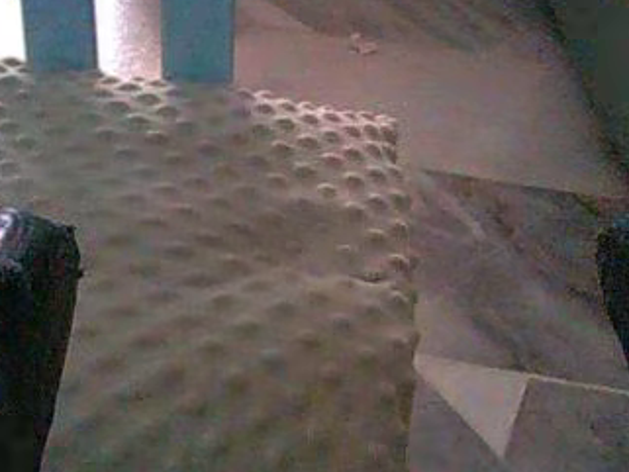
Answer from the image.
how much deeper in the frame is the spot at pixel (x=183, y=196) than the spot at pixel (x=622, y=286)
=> 30.8 cm.
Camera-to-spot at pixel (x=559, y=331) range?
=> 90.9 cm, roughly.
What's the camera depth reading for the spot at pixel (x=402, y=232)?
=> Somewhere near 42.5 cm.
